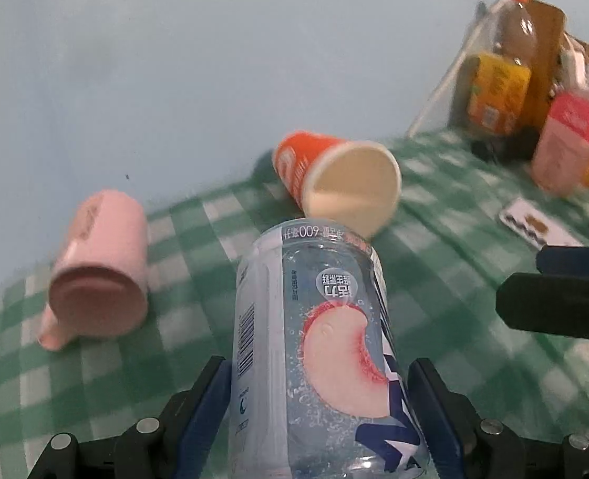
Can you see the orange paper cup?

yes

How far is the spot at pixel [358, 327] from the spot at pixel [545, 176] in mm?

415 millimeters

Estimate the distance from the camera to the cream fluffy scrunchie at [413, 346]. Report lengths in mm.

This image doesn't seem to have a cream fluffy scrunchie in it.

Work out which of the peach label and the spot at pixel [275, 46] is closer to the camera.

the peach label

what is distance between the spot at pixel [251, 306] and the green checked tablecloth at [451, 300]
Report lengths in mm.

176 millimeters

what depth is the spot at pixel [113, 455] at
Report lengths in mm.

55 millimeters

